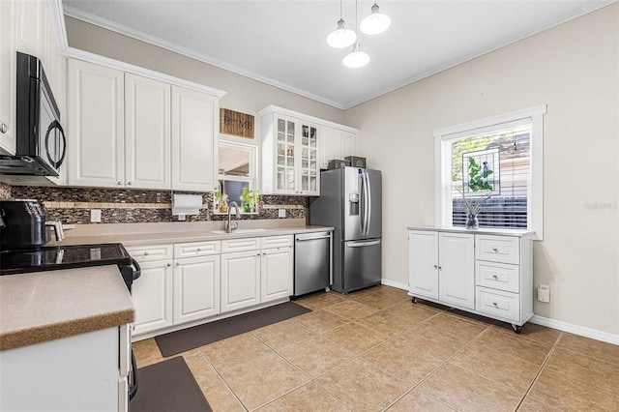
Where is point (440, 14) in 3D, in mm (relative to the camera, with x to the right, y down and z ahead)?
(1221, -1779, 2701)

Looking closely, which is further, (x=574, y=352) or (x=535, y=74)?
(x=535, y=74)

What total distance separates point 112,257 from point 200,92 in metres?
2.13

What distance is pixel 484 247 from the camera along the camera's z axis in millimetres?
2934

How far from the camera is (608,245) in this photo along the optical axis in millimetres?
2531

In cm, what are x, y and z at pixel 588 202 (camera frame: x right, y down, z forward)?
(253, -3, 263)

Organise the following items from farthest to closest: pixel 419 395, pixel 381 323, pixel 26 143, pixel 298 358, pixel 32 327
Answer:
pixel 381 323 → pixel 298 358 → pixel 419 395 → pixel 26 143 → pixel 32 327

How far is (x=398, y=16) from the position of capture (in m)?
2.73

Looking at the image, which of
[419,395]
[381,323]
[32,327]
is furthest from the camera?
[381,323]

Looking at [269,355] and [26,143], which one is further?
[269,355]

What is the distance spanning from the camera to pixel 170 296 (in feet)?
8.71

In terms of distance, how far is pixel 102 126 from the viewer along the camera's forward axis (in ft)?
8.30

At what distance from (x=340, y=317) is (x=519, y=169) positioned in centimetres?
249

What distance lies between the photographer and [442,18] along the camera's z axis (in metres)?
2.76

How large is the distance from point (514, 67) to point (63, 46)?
4.21m

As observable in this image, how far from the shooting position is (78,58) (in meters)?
2.42

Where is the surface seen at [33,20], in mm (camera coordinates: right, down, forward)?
(-1402, -941, 1473)

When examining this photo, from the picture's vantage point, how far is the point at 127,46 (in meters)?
2.98

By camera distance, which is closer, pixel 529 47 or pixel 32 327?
pixel 32 327

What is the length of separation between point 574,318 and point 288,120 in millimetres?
3745

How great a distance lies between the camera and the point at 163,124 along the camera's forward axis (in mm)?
2854

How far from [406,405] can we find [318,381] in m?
0.57

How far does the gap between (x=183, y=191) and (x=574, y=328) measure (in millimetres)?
4046
